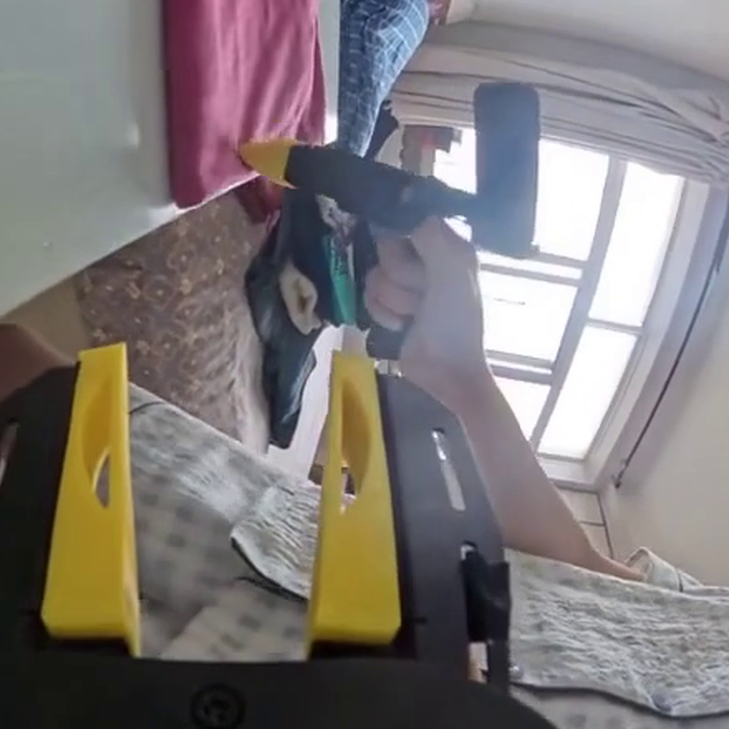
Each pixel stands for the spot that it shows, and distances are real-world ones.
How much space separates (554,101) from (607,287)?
65.33 inches

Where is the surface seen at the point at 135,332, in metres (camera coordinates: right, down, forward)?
(-0.556, -0.079, 1.045)

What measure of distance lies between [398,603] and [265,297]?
120.9 cm

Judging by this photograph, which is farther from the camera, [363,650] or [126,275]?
[126,275]

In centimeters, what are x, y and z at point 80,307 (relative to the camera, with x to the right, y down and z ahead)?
(-71.6, -14.7, 103.3)

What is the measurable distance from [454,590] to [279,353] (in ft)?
4.499

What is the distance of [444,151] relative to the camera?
131.87 inches

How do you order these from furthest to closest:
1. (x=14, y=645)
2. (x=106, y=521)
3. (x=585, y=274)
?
(x=585, y=274) → (x=106, y=521) → (x=14, y=645)

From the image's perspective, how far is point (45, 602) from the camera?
54mm

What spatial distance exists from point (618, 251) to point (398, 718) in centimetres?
426.7

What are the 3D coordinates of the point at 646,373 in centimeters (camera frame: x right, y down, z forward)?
(251.4, 9.1, 385.3)

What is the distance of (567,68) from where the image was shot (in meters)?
2.591

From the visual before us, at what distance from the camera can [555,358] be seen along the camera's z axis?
165.96 inches

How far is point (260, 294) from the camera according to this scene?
47.45 inches

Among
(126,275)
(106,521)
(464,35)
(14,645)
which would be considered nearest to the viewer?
(14,645)

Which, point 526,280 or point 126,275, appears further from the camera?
point 526,280

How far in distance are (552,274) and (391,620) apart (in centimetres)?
416.8

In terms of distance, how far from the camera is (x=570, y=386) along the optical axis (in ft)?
14.271

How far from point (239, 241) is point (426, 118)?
8.084ft

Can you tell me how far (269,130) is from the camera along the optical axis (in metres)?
0.334

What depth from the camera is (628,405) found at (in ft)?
13.300

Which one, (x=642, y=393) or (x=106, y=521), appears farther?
(x=642, y=393)

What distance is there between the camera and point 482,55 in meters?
2.633
